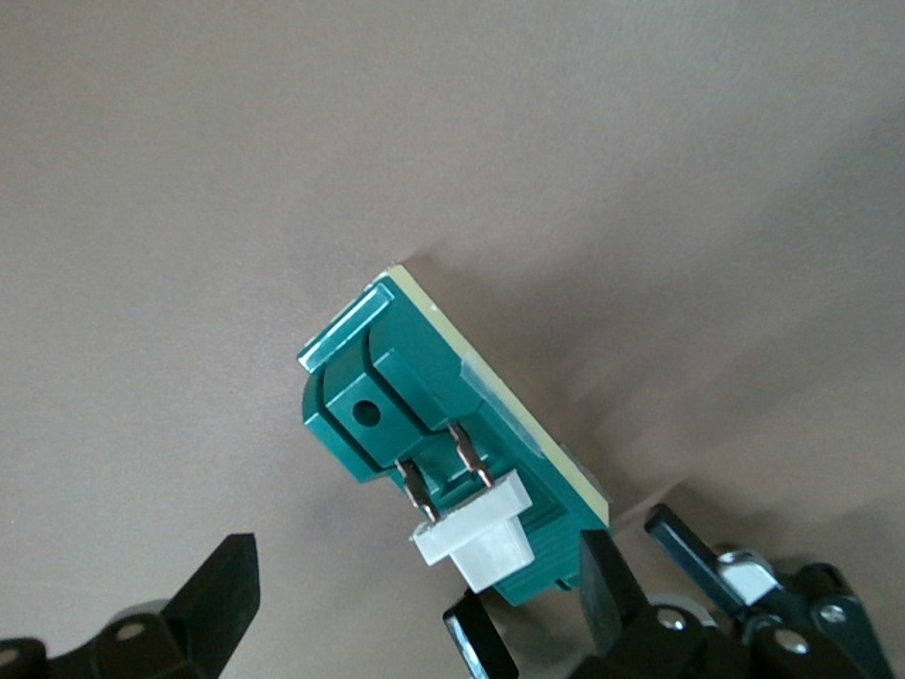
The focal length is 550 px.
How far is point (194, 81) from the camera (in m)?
0.19
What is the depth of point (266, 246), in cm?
20.4
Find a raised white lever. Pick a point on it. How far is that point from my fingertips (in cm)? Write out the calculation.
Where the fingertips would meet: pixel (419, 541), depth ≈ 16.4 cm
Raised white lever: pixel (474, 546), depth ≈ 16.4 cm
Forward = object depth - fingertip depth = 16.4 - 16.4 = 0.0 cm
Right of the fingertips ≈ 1.6 cm
Down from the fingertips ≈ 0.2 cm
Straight-line distance = √(forward² + right² + down²) = √(0.0² + 1.6² + 0.2²) = 1.6 cm
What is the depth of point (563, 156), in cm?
17.2
